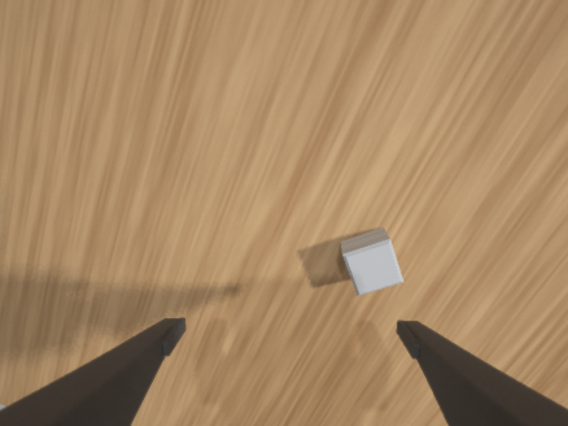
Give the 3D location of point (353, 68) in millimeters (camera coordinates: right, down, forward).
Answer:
(32, -64, 169)

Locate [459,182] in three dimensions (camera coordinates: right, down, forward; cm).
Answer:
(8.7, -1.3, 17.4)

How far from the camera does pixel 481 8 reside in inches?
6.25

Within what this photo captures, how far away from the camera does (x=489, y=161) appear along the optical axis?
0.559 feet

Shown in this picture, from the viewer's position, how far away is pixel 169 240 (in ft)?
0.65

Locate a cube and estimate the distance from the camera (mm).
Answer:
(371,261), 163 mm

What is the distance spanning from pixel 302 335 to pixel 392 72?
14.6 cm

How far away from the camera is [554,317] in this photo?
0.18 meters

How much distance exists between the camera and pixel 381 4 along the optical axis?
0.535 feet

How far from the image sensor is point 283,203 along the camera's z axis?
7.34 inches

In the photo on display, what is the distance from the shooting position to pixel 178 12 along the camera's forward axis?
0.17 m

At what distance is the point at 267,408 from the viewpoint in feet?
0.71
